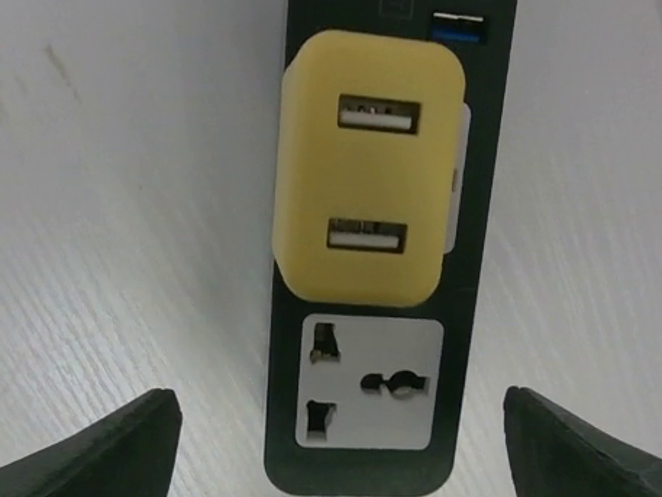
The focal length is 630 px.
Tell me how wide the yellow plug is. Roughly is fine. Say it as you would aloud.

one inch

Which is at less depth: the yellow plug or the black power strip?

the yellow plug

